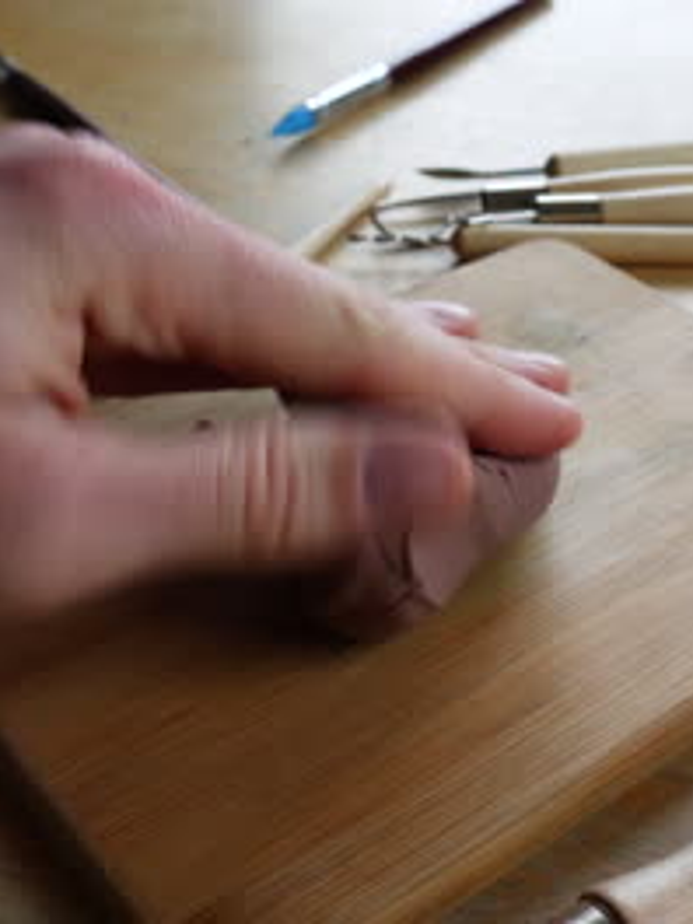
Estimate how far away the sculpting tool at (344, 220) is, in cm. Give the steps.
Edge pixels: (299, 254), (393, 185)
Real size parallel to the image plane ≈ 3.4 cm
Size in the image = √((393 - 299)² + (254 - 185)²) = 117 px
Focal length ≈ 2030 px
Depth = focal length · real size / size in the image = 2030 · 3.4 / 117 = 59.0 cm
